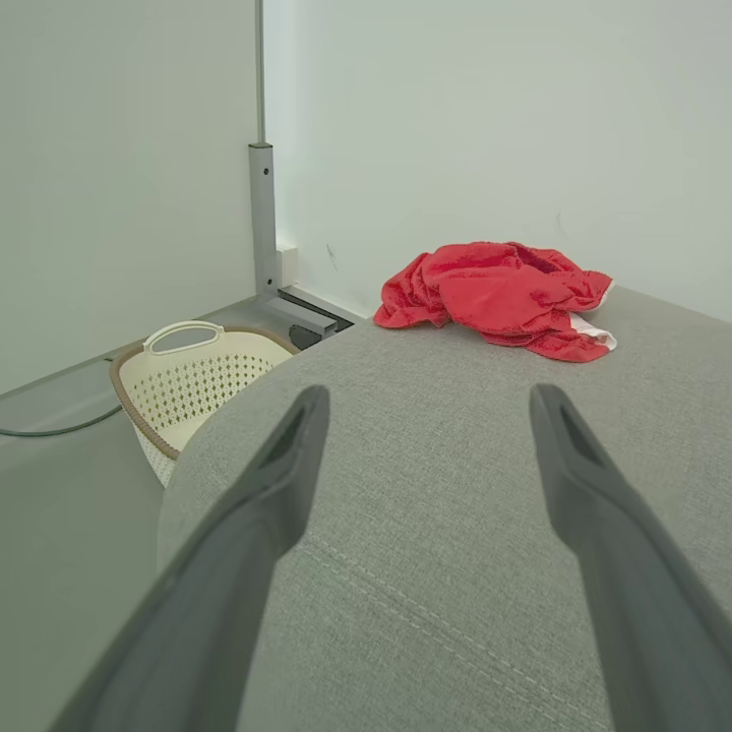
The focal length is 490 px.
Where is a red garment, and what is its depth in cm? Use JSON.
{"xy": [510, 288], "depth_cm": 40.1}
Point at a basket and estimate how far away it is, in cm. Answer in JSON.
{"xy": [176, 382], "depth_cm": 79.8}
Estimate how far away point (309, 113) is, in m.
0.923
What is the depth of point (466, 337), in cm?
41.8
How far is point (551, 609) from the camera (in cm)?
24.0
